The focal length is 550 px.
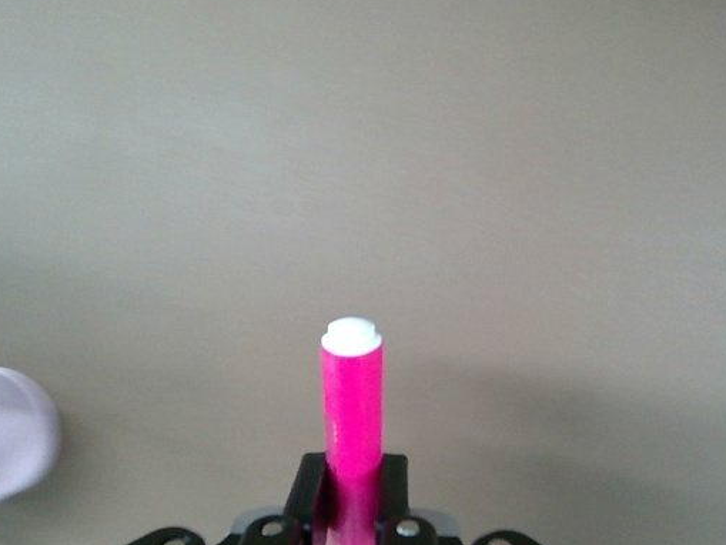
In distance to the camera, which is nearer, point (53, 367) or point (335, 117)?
point (335, 117)

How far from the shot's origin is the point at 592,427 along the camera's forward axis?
30.4 cm

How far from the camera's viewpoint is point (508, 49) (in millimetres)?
309

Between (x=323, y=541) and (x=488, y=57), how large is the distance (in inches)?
10.48

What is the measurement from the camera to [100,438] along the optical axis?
0.344 meters

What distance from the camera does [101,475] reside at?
0.344 m

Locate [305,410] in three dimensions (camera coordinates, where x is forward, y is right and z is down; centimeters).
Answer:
(32.7, -3.3, 8.2)

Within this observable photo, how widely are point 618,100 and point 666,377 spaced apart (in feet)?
0.517

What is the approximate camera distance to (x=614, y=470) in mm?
303

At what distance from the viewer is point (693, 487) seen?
29.7cm

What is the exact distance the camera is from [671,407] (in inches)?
11.75

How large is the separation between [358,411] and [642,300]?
0.229m

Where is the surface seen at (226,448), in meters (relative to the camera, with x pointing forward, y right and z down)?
(0.333, -0.082, 0.106)

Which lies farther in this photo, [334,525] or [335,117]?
[335,117]

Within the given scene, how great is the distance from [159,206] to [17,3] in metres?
0.150

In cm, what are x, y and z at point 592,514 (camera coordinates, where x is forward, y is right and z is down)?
(30.5, 13.2, 13.9)

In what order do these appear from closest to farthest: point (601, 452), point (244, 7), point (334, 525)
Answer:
point (334, 525), point (601, 452), point (244, 7)

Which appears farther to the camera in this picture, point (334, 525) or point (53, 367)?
point (53, 367)

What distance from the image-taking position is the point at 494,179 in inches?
12.23

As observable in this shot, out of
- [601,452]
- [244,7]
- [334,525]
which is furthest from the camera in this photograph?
[244,7]

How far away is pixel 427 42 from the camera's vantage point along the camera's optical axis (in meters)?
0.315

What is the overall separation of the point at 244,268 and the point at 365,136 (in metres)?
0.105

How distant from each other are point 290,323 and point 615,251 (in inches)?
7.50
